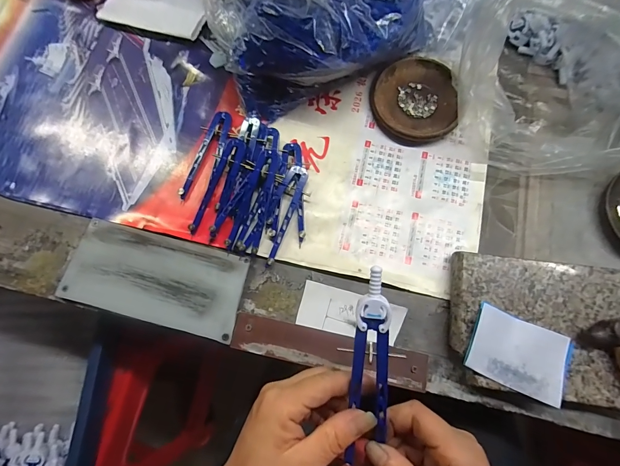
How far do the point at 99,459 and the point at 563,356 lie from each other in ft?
2.031

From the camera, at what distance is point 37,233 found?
386 millimetres

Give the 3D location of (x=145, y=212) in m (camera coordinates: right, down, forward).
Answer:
(-0.197, -0.024, 0.389)

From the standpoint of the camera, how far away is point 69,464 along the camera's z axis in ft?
1.356

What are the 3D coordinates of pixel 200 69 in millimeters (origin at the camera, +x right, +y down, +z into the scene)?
(-149, -222, 443)

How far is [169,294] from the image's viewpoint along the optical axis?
0.353 metres

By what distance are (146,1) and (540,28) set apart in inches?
21.13

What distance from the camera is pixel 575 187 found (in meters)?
0.386

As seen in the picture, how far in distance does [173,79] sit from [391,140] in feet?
0.998

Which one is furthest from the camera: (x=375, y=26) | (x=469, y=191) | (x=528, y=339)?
(x=469, y=191)

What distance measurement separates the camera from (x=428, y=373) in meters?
0.334

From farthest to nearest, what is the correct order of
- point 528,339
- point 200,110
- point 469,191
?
point 200,110, point 469,191, point 528,339

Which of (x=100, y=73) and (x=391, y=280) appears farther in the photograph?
(x=100, y=73)

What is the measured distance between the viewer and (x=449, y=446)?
0.212 metres

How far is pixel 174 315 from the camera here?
34.4 cm

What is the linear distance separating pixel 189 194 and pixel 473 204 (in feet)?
1.112

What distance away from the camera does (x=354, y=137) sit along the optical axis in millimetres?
412

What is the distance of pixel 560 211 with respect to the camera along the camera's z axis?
0.381 meters

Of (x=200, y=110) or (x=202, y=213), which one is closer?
(x=202, y=213)

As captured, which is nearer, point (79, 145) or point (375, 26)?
point (375, 26)

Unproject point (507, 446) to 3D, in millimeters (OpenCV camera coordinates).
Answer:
(257, 277, 422)

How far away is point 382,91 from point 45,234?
1.470ft

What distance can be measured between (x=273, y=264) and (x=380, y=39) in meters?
0.274
